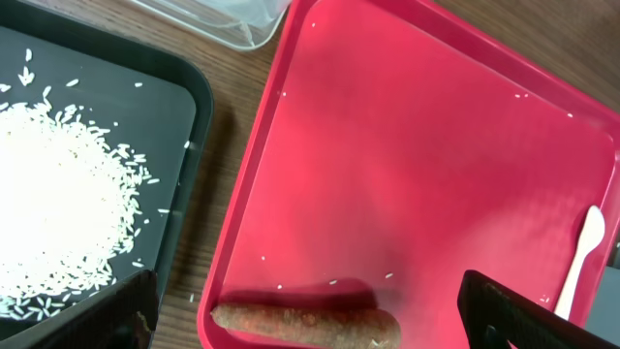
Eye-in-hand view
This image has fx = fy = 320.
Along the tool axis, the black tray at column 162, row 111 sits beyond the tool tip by 12.4cm.
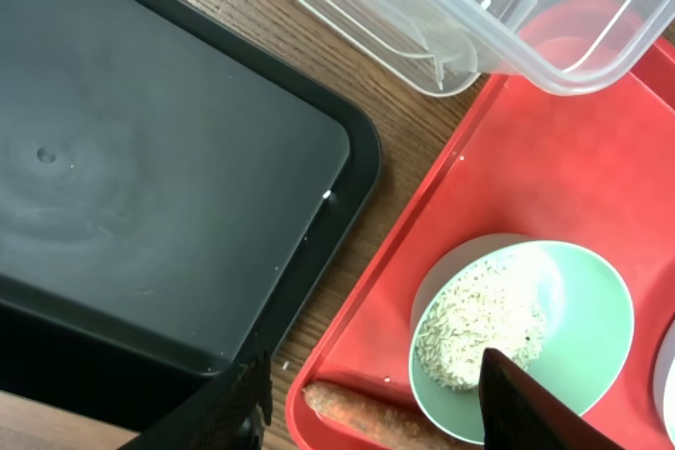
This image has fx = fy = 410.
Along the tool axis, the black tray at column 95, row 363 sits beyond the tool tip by 9.5cm.
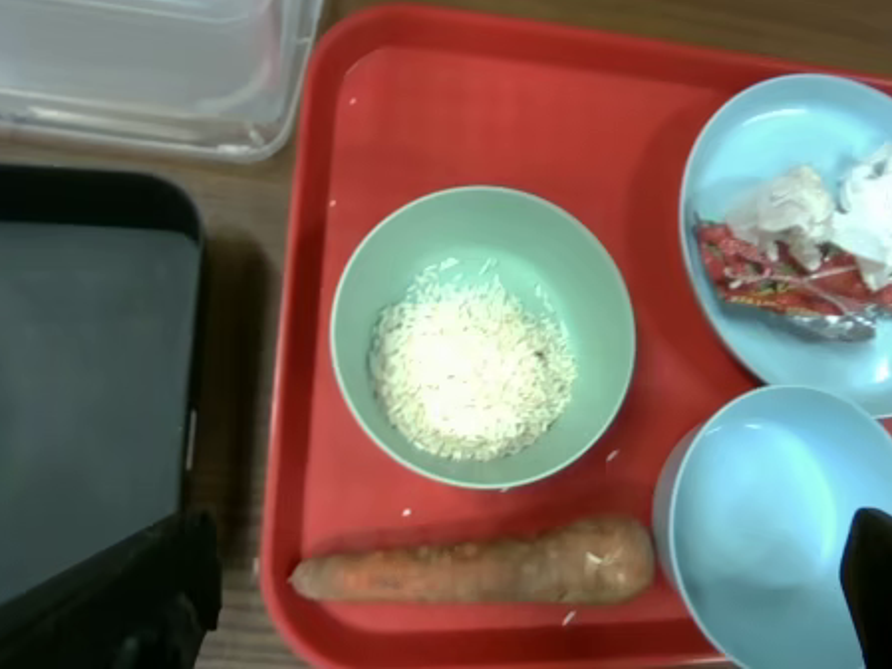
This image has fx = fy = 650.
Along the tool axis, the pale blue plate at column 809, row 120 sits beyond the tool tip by 29.9cm.
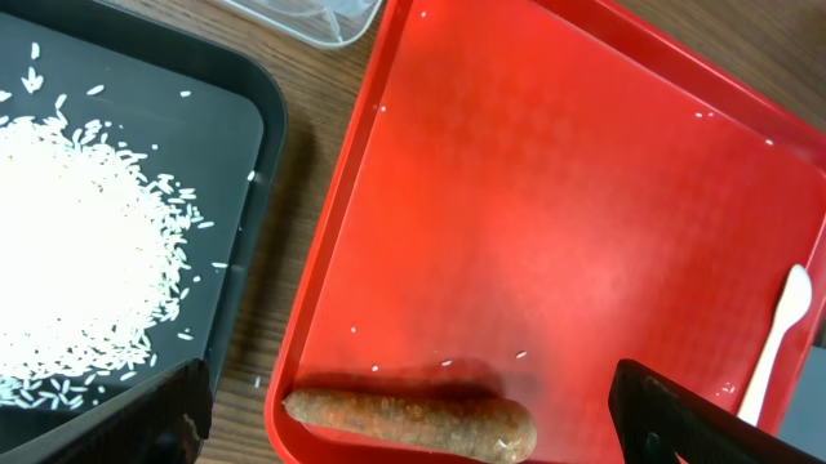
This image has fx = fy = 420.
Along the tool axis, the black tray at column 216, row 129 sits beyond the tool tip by 12.4cm.
